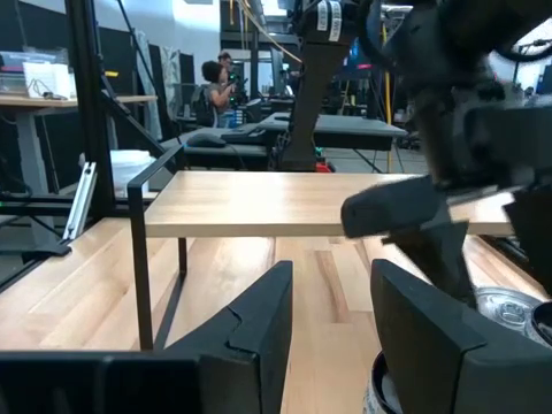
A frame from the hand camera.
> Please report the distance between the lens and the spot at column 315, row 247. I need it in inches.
24.7 inches
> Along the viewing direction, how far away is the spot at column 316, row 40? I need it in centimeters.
50.1 centimeters
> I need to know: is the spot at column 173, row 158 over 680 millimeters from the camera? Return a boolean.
False
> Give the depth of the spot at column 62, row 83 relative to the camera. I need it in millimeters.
1974 millimeters
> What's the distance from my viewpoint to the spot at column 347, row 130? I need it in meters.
1.107 meters
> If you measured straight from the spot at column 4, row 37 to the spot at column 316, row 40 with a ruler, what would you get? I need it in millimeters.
2524 millimeters
